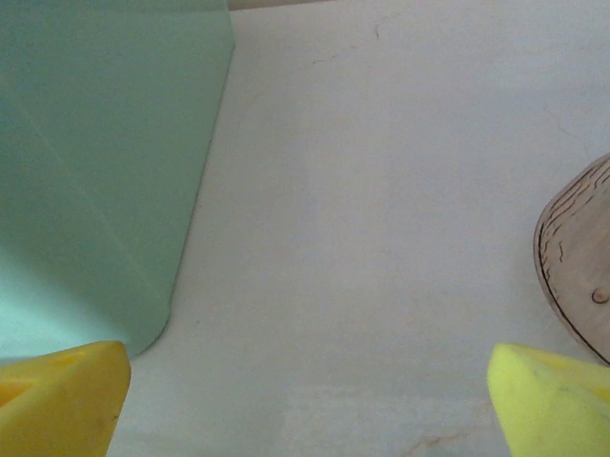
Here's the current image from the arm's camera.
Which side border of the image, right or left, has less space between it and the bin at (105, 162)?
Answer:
left
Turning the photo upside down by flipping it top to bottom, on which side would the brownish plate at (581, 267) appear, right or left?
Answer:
right
